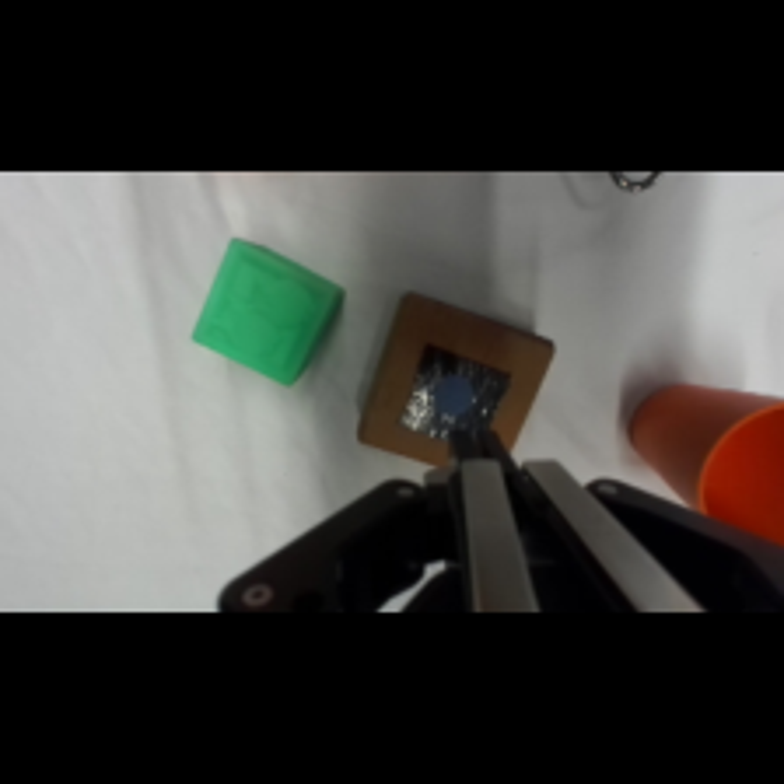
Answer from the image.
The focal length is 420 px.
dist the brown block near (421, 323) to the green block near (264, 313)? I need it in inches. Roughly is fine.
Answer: 3 inches
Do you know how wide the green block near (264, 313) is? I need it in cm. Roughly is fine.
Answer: 6 centimeters or so.
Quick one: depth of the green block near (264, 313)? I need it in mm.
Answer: About 212 millimeters from the camera.
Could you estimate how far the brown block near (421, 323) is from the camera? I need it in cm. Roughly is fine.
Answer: Maybe 23 centimeters.
